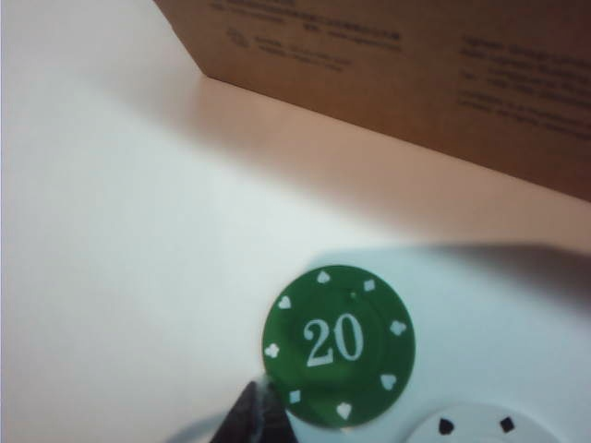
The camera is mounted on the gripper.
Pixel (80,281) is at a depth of 0.138 m.
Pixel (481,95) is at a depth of 0.088 m.
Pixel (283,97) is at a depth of 0.137 m.
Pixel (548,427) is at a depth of 0.087 m.
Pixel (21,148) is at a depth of 0.171 m.
